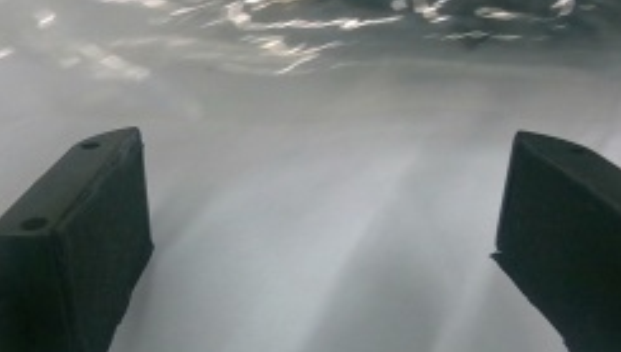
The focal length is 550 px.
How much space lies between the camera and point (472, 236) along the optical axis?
0.411ft

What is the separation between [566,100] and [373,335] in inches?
3.69

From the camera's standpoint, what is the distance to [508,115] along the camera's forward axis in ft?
0.477

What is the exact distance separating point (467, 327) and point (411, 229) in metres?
0.024

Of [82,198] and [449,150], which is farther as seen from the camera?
[449,150]

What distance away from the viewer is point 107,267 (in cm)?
8.0

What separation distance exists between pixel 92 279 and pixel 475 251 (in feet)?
0.270

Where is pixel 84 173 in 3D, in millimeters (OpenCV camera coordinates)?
(-34, 0, 81)

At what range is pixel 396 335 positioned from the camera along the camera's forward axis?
108 mm

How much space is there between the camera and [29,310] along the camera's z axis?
0.070m

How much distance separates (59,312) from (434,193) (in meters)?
0.086

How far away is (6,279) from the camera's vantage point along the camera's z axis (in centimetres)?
6.8

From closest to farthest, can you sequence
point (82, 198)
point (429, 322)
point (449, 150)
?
point (82, 198) < point (429, 322) < point (449, 150)

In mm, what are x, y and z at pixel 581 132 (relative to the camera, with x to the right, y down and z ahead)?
(73, -11, 150)

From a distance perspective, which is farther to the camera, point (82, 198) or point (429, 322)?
point (429, 322)

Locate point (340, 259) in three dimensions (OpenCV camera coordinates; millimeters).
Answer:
(6, 17, 114)

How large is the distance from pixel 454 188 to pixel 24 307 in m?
0.095

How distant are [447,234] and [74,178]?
0.261ft

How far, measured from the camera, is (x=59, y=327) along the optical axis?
0.070m

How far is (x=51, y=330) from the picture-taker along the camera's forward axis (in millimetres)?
70

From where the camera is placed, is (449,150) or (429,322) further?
(449,150)

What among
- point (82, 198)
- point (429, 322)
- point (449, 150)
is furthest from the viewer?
point (449, 150)

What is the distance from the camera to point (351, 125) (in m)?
0.133
